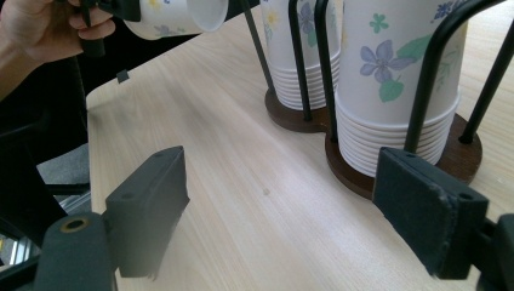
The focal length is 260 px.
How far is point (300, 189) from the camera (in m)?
0.211
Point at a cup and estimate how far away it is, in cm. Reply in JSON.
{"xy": [172, 17], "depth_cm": 21.3}
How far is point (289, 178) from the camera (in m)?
0.221
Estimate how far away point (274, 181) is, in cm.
22.4
